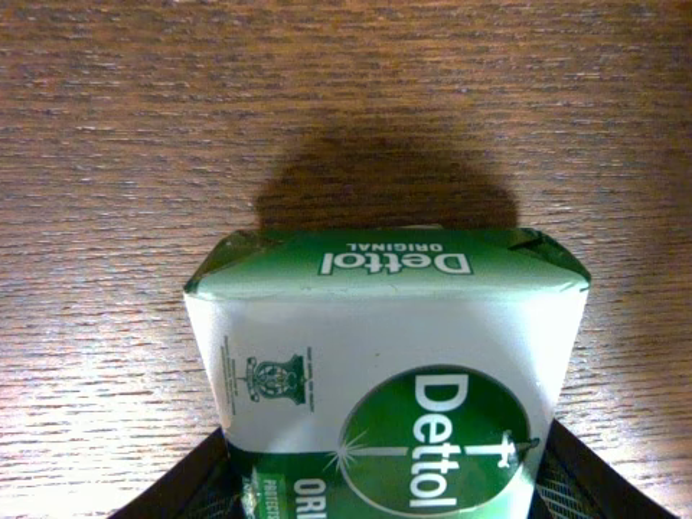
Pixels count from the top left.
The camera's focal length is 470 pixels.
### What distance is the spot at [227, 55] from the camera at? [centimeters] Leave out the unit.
7.6

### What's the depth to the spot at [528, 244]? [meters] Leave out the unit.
0.072

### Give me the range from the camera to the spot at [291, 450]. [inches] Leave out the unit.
2.7

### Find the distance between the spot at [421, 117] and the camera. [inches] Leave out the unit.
3.0

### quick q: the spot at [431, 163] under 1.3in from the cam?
nope

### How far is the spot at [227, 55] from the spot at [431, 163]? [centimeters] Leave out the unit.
3.7

